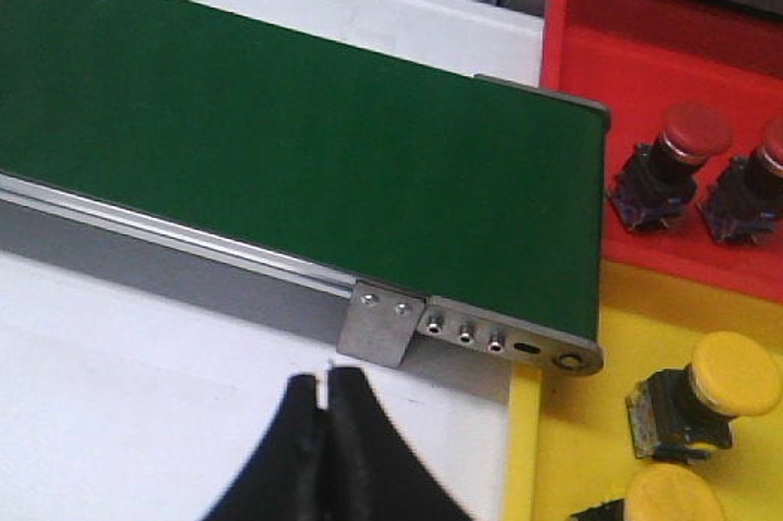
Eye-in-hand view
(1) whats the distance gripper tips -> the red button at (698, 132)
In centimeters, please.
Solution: 34.9
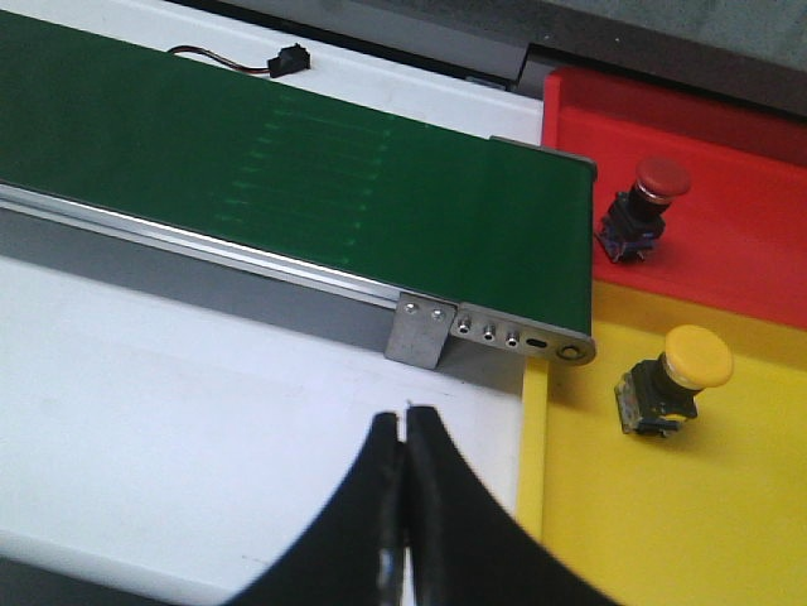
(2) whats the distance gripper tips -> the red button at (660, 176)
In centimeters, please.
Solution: 36.7
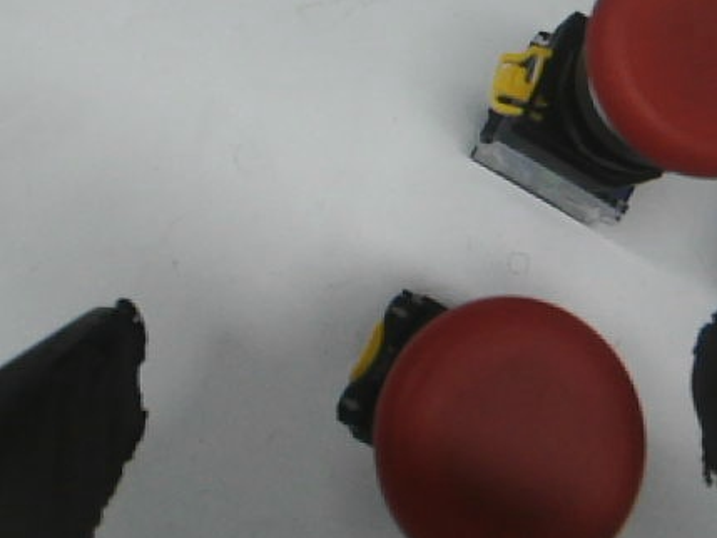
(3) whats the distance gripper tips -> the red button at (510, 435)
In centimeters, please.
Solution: 1.3
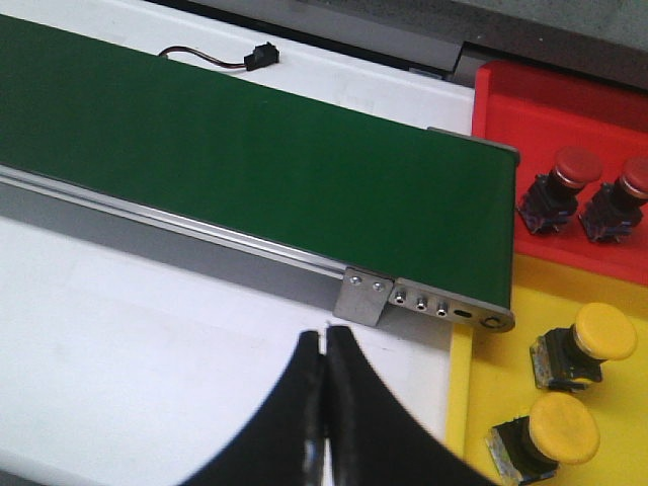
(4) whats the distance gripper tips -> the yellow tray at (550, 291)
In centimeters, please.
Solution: 34.3
